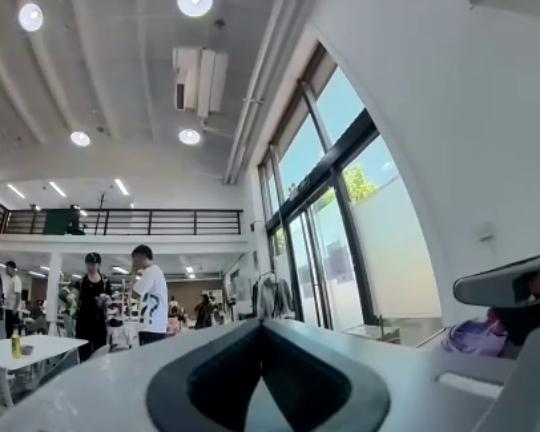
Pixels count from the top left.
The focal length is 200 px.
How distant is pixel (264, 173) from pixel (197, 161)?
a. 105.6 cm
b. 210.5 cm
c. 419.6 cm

b

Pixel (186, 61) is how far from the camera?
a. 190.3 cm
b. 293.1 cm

b

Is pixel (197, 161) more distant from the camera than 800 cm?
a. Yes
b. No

b

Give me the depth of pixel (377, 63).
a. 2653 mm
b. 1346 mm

b

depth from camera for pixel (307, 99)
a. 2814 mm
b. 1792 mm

a

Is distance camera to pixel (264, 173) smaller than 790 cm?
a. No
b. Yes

b

